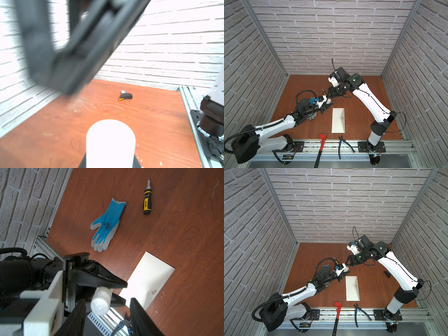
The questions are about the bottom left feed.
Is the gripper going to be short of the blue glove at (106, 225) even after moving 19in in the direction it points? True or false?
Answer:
False
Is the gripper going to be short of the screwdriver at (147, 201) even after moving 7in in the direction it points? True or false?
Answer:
True
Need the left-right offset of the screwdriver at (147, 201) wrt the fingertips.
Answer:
0.149m right
